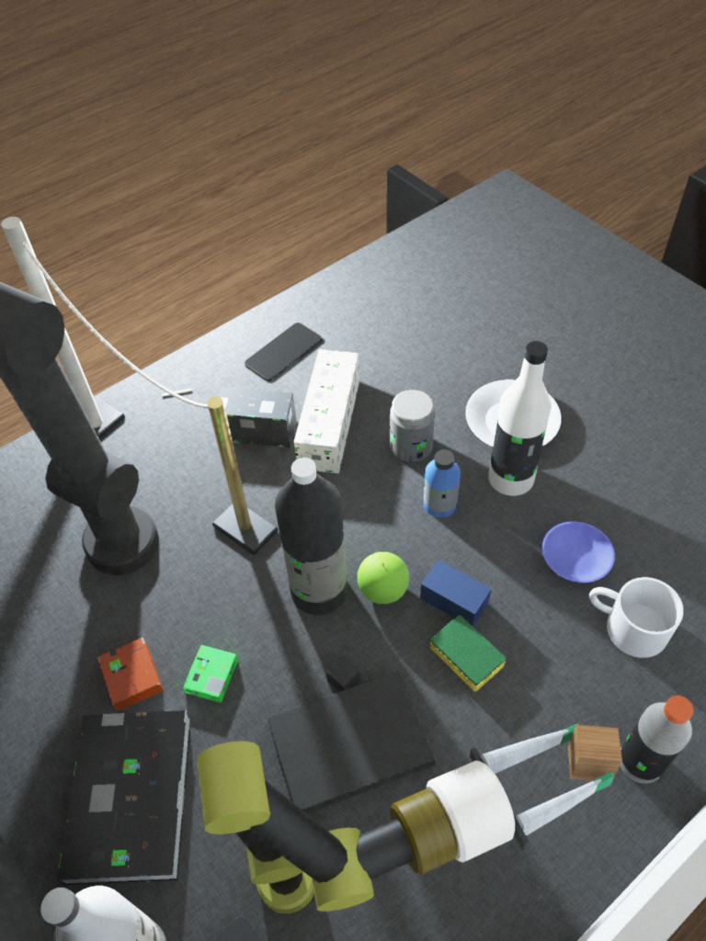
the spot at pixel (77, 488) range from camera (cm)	118.0
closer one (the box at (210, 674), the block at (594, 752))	block
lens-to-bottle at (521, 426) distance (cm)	125.9
